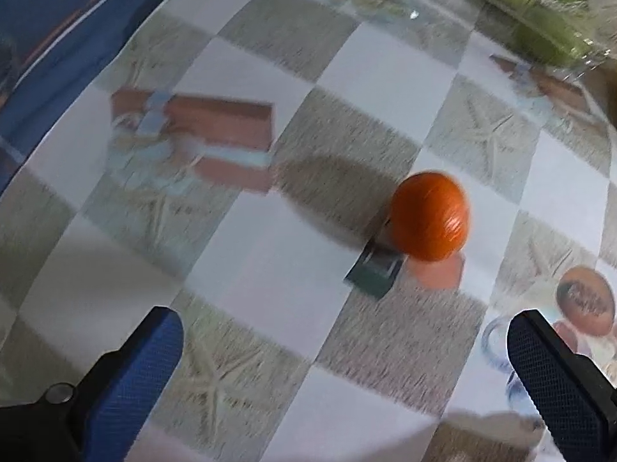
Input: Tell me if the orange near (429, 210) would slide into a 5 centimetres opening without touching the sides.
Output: yes
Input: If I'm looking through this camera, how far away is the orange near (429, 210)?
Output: 15.7 centimetres
